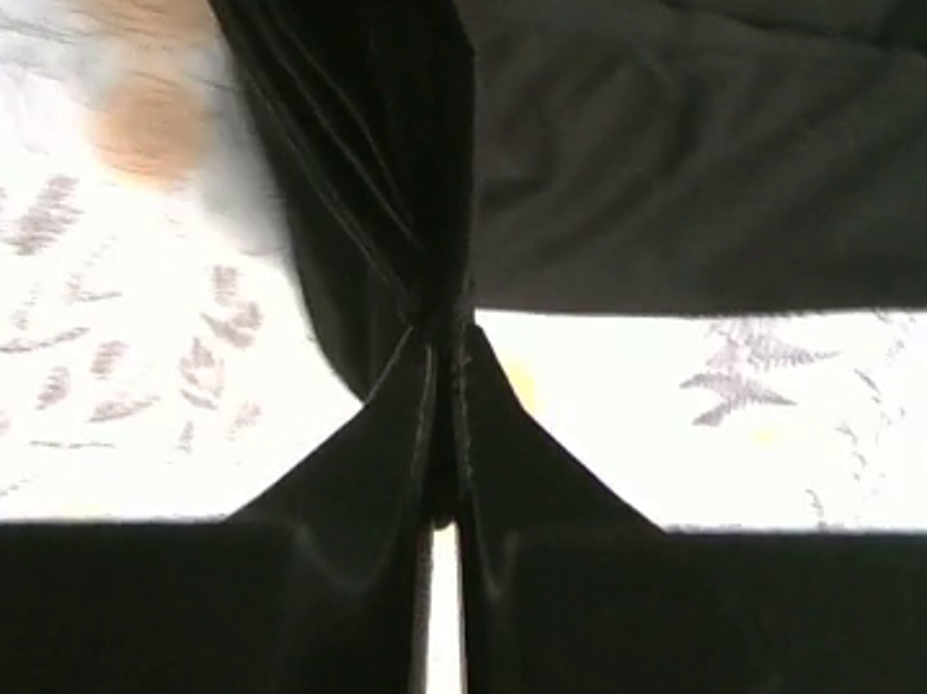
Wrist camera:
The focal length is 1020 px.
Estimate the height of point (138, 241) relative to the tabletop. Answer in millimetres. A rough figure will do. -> Its height is 0 mm.
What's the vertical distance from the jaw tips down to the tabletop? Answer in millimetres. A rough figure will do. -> The tips are 143 mm up.
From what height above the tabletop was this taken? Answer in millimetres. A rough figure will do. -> It's 268 mm up.
